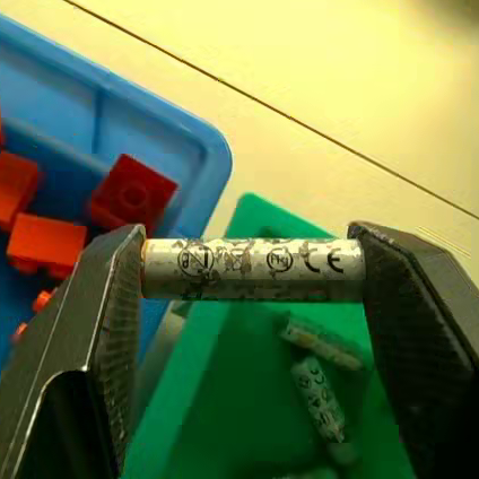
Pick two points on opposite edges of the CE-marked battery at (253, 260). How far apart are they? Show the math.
Actual size ~ 1.3 cm
Endpoints: (253, 238), (253, 298)
Apparent size = 298 - 238 = 60 px
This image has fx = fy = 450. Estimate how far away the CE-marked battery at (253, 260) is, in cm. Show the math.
Distance = focal length * actual size / apparent size = 450 * 1.3 / 60 = 9.8 cm
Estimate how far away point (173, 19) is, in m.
0.290
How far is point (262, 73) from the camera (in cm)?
29.2
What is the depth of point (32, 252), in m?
0.194
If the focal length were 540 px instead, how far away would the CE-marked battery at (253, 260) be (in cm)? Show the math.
Distance = focal length * actual size / apparent size = 540 * 1.3 / 60 = 11.7 cm
